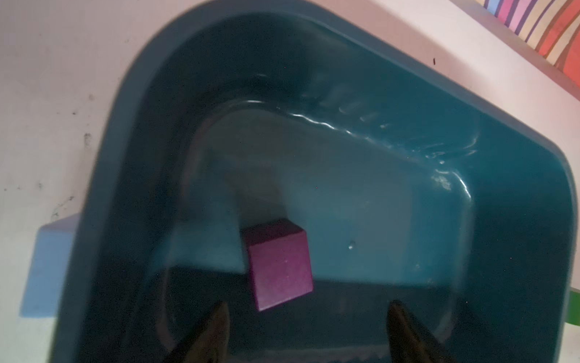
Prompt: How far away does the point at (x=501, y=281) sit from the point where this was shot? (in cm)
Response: About 16.5 cm.

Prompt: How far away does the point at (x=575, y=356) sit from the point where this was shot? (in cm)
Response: About 27.3 cm.

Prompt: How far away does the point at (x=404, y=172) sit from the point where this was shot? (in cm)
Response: About 16.9 cm.

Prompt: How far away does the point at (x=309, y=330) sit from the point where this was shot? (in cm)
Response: About 15.1 cm.

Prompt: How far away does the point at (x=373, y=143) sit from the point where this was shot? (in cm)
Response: About 15.7 cm.

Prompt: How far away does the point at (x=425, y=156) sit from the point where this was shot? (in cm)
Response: About 17.1 cm.

